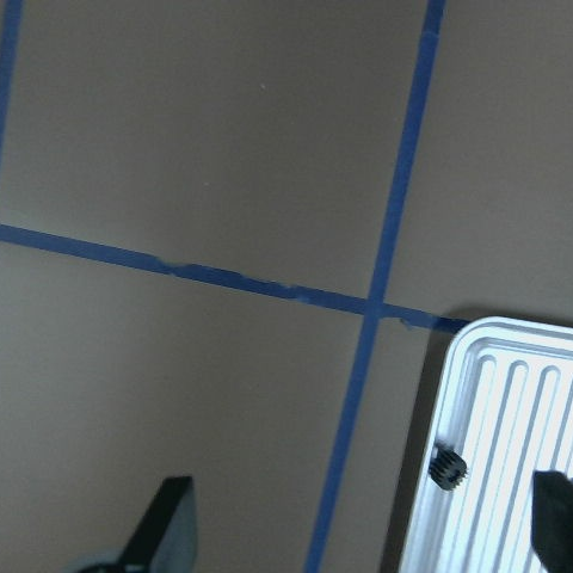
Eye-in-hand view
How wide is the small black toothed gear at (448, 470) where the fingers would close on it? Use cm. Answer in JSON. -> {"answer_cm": 2}
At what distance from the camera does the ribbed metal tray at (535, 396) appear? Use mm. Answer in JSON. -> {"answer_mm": 345}
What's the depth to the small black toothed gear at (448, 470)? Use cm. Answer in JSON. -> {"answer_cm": 33}
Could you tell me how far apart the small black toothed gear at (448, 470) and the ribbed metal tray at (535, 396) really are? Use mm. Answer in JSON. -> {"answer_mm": 72}
